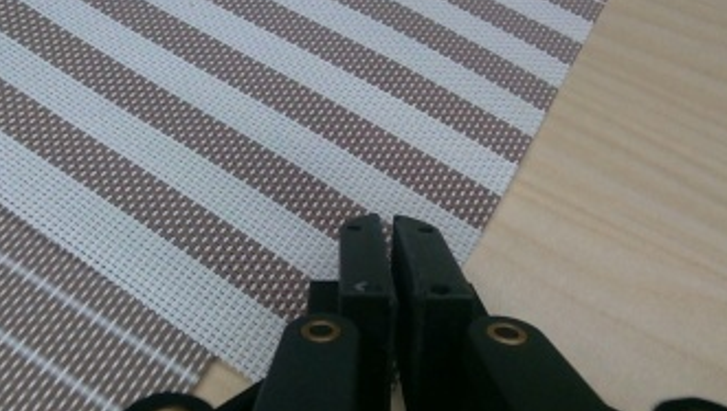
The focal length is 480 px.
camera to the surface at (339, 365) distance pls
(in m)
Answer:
Looks like 0.061 meters.
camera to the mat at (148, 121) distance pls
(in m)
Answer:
Looks like 0.130 meters.
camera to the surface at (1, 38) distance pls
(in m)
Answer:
Looks like 0.139 meters.
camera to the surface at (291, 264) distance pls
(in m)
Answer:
Looks like 0.116 meters.
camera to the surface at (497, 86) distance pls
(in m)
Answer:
Looks like 0.150 meters.
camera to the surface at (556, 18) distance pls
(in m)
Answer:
Looks like 0.167 meters.
